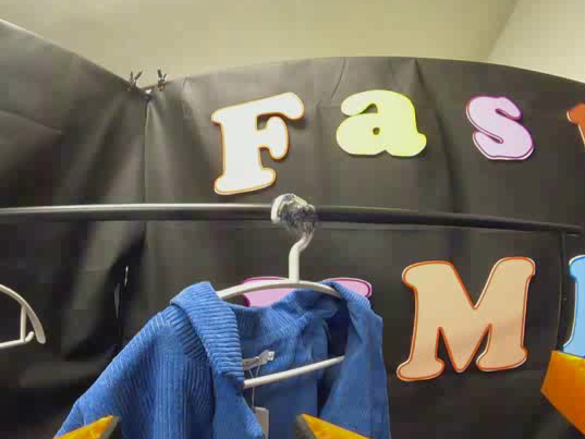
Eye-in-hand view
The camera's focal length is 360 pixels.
Query: Relative to the blue ribbed cardigan located at (x=210, y=430), how far back does the black rail located at (x=406, y=215) sit?
Result: 0.159 meters
Query: Find the distance between pixel (x=292, y=60) and the camera.
Result: 1.006 meters
Query: depth of pixel (x=258, y=57)
Result: 1.101 meters
Query: Let me know the depth of pixel (x=435, y=200).
Result: 0.760 meters
Query: Report the depth difference of pixel (x=250, y=45) with respect to pixel (x=49, y=416).
Result: 0.607 meters
